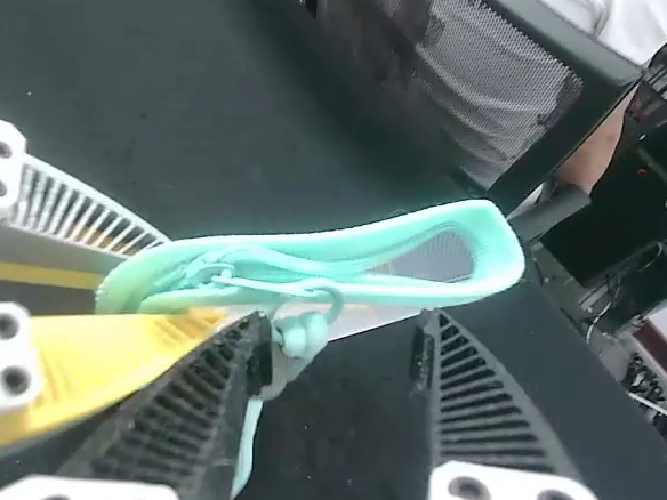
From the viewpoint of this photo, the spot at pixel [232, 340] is 4.5in away.
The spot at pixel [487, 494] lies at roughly 2.9in from the camera.
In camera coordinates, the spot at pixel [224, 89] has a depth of 17.2in.
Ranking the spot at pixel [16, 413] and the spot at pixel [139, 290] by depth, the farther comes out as the spot at pixel [139, 290].
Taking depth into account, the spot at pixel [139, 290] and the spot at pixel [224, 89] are 12.8in apart.
